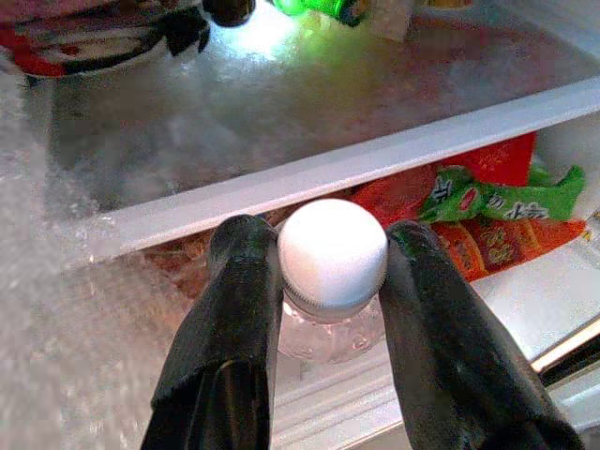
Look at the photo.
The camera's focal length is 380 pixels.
Question: Compute the depth of the white cap at column 333, row 254 in camera coordinates. (Unit: mm)
Answer: That's 87 mm.

Question: Tell me the distance between the white cap at column 333, row 254 and the spot at column 229, row 284. (Unit: mm)
Answer: I'd say 27 mm.

Question: Depth reading at the spot at column 343, row 182? (Unit: mm)
Answer: The depth is 285 mm.

